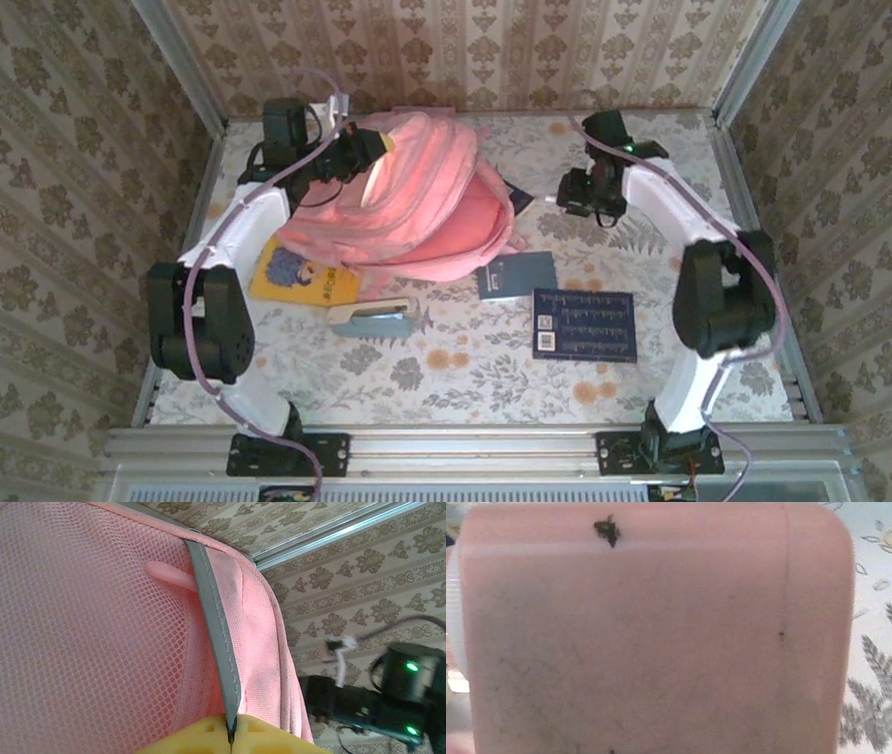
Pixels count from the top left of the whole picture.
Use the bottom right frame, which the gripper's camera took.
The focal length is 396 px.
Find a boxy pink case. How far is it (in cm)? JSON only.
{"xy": [647, 673], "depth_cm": 6.1}
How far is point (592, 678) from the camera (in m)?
0.062
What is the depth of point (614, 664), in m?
0.061
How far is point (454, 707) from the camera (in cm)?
21.6
